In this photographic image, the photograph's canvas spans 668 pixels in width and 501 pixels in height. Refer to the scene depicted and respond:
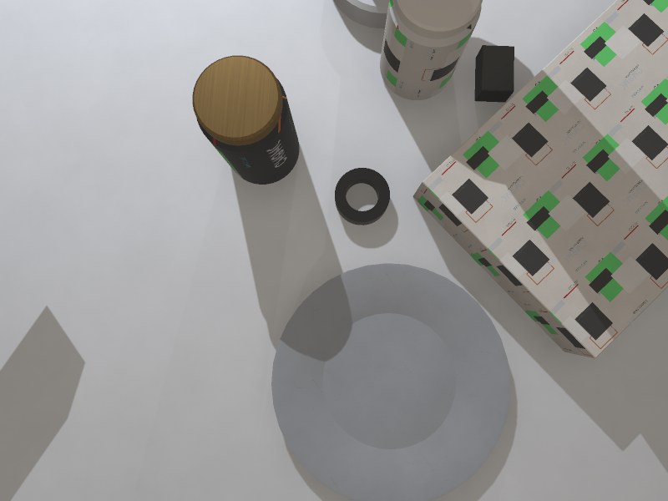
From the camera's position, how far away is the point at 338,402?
0.473m

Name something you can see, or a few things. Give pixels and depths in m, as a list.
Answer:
- block [494,73]: 0.480 m
- jar [247,118]: 0.371 m
- plate [391,384]: 0.473 m

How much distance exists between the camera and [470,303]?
46.9 centimetres

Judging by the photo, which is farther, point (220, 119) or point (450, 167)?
point (450, 167)

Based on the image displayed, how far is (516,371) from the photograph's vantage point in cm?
47.6

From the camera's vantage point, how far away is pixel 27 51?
52.1 centimetres

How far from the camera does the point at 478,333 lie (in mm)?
468

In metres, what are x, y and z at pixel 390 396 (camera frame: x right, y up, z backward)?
(0.053, -0.138, -0.472)

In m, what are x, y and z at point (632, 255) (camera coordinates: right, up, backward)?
(0.255, -0.004, -0.426)

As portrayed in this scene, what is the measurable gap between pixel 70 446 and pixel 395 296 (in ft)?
1.123

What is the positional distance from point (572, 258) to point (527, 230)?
4.5 centimetres

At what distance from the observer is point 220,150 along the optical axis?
15.93 inches

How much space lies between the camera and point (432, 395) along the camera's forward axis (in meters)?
0.472

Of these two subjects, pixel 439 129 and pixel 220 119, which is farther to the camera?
pixel 439 129

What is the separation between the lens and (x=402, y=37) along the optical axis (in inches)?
15.84

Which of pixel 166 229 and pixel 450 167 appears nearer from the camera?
pixel 450 167

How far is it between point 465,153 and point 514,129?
1.93 inches

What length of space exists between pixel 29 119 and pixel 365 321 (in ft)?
1.313
